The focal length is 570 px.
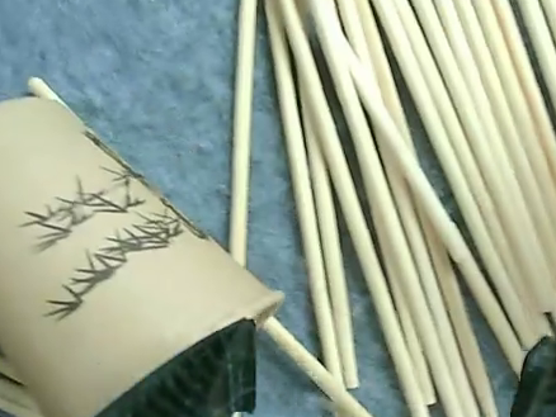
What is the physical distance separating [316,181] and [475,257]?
61mm

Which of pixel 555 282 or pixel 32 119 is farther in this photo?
pixel 555 282

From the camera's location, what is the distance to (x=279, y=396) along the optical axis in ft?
0.655

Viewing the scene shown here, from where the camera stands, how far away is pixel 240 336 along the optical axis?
0.118m

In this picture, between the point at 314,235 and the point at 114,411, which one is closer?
the point at 114,411

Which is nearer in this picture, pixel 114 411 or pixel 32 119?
pixel 114 411

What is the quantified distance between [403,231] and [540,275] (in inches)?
1.86

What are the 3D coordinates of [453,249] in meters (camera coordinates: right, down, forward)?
(0.059, 0.014, 0.191)

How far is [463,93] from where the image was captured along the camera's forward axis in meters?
0.191

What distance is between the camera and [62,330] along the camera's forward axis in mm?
139

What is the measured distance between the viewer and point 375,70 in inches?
7.61

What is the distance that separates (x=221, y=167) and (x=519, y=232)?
103 millimetres

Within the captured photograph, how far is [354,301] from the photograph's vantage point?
7.77 inches

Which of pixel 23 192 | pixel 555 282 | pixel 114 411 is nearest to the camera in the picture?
pixel 114 411

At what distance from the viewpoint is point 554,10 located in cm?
18.9

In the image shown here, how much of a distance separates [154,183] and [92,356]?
3.00 inches

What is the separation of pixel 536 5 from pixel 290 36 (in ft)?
0.268

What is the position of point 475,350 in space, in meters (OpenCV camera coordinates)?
(0.067, 0.049, 0.193)

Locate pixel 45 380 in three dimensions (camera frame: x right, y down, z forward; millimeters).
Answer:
(-57, 43, 142)

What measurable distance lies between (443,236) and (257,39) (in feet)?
0.300

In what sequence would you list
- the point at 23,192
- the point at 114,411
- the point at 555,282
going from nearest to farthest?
the point at 114,411
the point at 23,192
the point at 555,282

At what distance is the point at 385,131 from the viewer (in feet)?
0.619

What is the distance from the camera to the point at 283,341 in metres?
0.195
